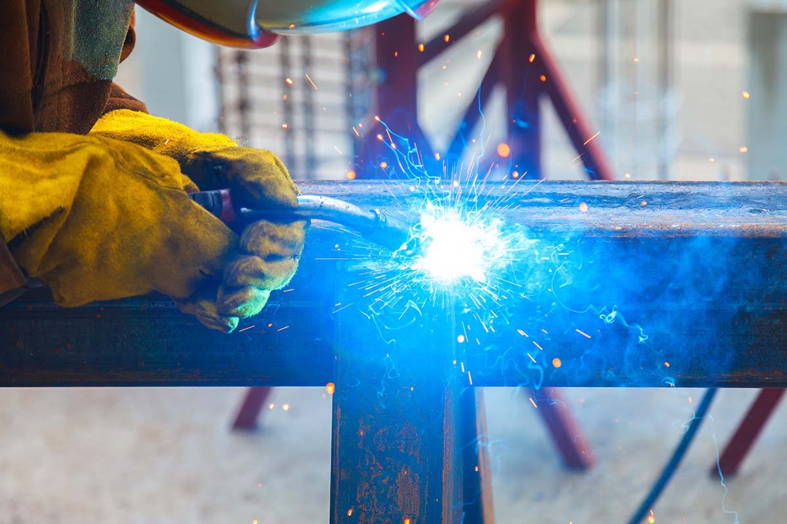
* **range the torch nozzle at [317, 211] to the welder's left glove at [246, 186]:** 58 mm
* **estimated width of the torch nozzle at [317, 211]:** 18 mm
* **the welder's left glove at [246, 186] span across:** 132 mm
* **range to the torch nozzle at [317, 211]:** 869 mm
